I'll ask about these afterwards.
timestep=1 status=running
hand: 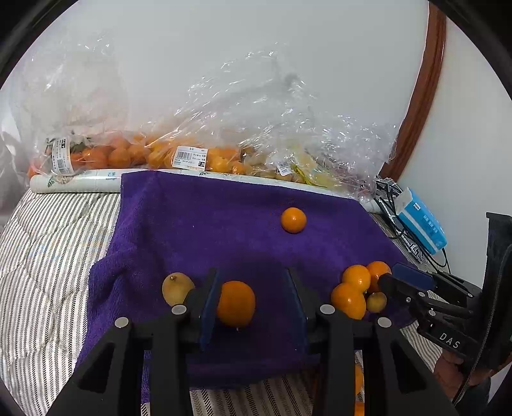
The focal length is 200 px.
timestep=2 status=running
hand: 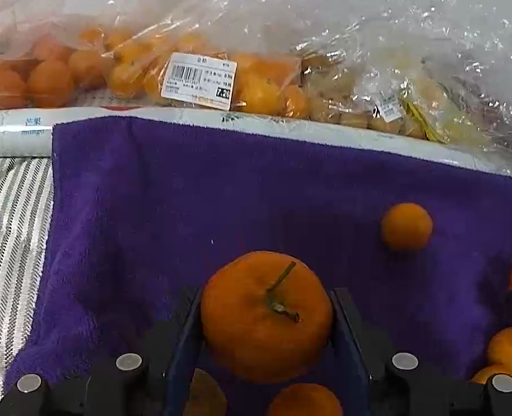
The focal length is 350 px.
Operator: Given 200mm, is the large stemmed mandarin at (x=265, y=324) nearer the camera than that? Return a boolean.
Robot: True
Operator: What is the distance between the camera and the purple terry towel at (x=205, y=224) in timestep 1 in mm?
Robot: 214mm.
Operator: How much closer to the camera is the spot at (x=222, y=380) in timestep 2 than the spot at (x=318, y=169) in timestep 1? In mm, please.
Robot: 196mm.
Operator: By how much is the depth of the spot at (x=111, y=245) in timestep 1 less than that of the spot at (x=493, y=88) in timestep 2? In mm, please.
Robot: 137mm.
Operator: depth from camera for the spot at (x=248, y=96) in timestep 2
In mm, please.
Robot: 243mm.
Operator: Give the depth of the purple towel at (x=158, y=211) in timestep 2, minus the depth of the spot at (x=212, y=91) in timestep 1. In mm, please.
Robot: -95mm.
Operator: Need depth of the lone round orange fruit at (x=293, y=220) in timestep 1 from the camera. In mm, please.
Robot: 232mm.
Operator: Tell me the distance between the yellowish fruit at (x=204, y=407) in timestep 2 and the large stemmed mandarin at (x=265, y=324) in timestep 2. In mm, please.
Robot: 47mm.
